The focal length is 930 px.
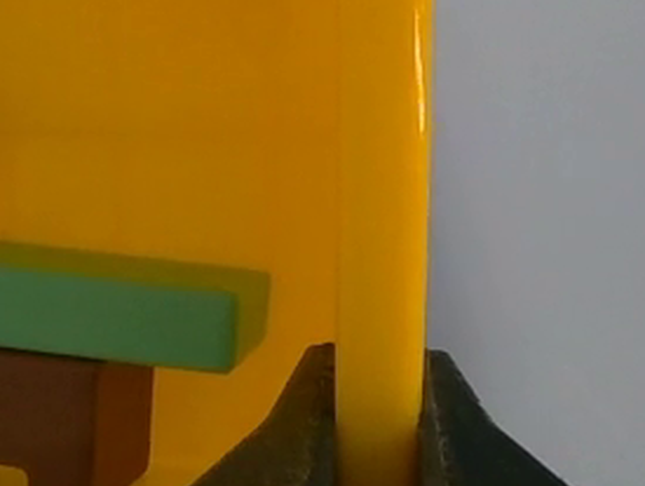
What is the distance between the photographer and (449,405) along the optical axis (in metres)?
0.111

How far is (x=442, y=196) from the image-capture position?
1.898 feet

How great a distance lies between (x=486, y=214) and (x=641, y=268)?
0.325 feet

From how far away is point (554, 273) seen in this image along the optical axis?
0.562 metres

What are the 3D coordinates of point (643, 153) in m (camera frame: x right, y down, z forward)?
(0.188, -0.052, 0.526)

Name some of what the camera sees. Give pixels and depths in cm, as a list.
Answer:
- yellow bin [383, 123]: 10.5 cm
- mint flat bar [92, 308]: 15.2 cm
- brown arch block [8, 423]: 15.8 cm

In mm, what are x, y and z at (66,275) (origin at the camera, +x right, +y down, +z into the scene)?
(-41, 5, 152)

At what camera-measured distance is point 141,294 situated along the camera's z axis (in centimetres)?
15.0

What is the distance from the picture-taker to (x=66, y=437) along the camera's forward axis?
0.157m

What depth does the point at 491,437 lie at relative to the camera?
0.100 metres

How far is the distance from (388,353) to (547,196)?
0.465 meters

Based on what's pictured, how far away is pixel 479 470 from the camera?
9.0 centimetres

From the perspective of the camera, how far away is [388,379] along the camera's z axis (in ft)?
0.355
